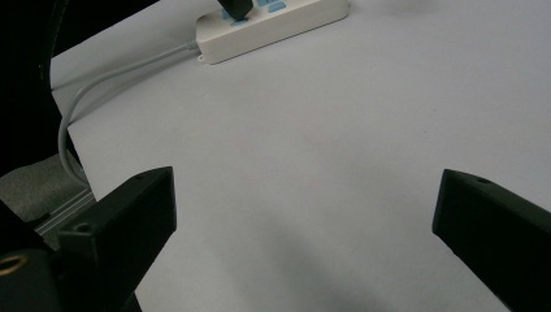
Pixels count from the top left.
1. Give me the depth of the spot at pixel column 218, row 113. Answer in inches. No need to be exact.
10 inches
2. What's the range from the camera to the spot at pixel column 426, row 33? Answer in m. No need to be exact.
0.24 metres
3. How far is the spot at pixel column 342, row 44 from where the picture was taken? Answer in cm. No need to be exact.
27 centimetres
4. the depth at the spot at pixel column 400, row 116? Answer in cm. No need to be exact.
19 centimetres
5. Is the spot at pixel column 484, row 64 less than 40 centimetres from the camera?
Yes
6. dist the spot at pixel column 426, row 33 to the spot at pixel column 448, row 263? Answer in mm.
199 millimetres
